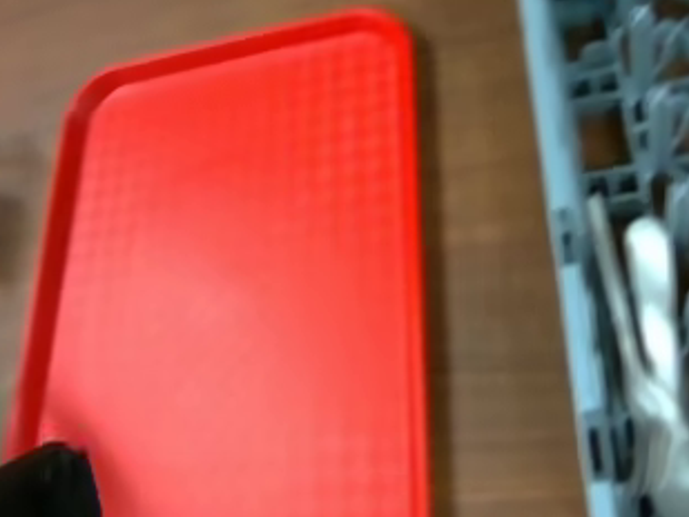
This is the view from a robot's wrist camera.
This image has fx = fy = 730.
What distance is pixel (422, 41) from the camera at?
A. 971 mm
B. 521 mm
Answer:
B
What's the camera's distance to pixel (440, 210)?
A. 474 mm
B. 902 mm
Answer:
A
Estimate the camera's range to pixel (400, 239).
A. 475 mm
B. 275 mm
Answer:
A
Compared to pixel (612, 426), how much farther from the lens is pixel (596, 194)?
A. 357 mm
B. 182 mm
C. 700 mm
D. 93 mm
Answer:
D
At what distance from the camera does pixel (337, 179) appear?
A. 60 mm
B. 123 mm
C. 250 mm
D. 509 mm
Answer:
D
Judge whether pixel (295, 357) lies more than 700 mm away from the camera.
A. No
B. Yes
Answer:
A
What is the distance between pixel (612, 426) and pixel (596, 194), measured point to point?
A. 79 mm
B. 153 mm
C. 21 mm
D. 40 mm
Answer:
B
